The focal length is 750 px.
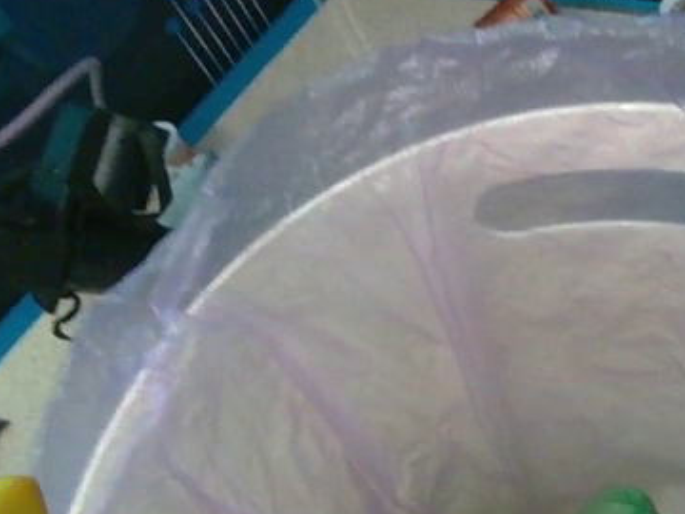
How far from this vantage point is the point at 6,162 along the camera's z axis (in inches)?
30.94

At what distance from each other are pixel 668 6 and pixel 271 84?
449mm

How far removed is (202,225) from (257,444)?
0.088m

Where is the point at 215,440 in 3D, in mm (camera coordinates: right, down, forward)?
(-43, 63, 261)

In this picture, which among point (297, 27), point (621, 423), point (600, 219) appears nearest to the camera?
point (600, 219)

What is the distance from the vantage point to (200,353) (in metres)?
0.250

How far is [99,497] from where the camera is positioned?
0.218 metres

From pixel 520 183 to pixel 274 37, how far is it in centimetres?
75.2

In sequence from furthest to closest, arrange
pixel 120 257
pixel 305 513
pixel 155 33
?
pixel 155 33 > pixel 120 257 > pixel 305 513

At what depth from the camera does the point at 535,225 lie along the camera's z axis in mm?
271

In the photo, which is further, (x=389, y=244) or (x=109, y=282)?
(x=109, y=282)

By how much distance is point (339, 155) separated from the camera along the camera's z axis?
0.247m

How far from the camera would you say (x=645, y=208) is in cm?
24.8

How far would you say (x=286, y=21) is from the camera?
0.966m

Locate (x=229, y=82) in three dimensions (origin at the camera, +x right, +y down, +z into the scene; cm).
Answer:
(-14.0, -21.6, 92.7)

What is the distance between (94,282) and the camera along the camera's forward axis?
48.1 centimetres

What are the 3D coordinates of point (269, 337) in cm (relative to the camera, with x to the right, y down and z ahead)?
(-2.6, 2.9, 27.1)

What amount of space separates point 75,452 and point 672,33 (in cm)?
20.5

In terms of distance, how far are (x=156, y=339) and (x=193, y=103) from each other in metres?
0.726

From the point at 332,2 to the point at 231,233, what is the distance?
2.439 ft

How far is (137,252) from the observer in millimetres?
495
